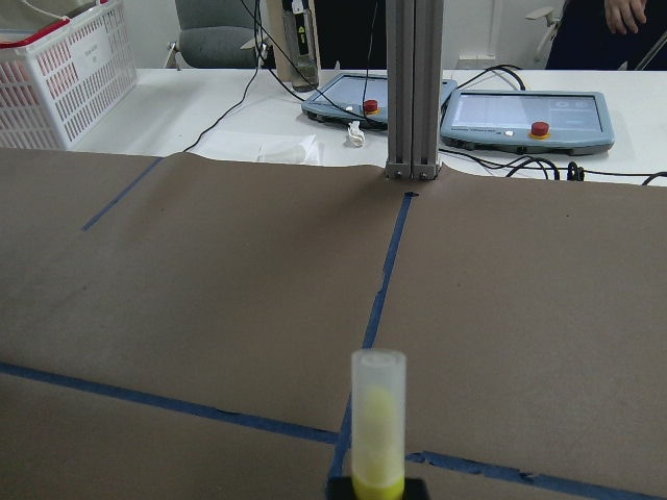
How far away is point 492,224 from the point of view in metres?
0.553

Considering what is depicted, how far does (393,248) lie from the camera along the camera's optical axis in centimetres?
53.3

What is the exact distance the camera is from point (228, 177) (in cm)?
68.9

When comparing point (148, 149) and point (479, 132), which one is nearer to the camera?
point (479, 132)

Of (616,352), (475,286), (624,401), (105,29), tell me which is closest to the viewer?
(624,401)

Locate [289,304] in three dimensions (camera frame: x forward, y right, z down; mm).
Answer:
(479, -45, 56)

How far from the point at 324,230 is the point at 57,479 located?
347mm

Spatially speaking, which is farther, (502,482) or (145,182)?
(145,182)

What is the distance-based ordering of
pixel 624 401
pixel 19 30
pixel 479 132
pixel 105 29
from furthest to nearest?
1. pixel 105 29
2. pixel 19 30
3. pixel 479 132
4. pixel 624 401

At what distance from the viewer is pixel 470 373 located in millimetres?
399

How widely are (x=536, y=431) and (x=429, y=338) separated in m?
0.114

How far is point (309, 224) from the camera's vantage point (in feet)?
1.915

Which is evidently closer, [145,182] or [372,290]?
[372,290]

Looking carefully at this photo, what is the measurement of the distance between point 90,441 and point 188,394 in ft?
0.262

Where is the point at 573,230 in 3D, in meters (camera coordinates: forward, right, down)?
(0.531, 0.263, -0.020)

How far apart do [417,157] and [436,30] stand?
0.153 metres

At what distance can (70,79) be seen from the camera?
3.309ft

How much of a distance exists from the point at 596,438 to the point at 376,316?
200 millimetres

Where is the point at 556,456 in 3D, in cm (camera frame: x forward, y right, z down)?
(33.9, 15.6, 14.7)

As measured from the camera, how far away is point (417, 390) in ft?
1.283

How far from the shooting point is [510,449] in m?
0.346

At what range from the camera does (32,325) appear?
488 mm

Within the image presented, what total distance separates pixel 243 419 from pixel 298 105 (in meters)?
0.876
